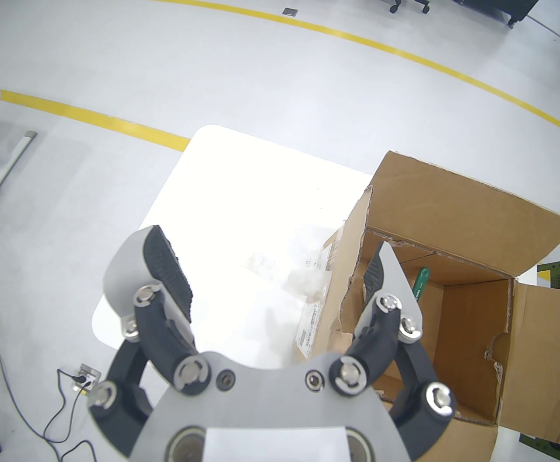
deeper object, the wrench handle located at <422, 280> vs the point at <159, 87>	point at <159, 87>
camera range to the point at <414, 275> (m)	0.47
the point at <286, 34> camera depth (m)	1.58
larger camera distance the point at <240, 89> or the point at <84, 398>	point at <240, 89>
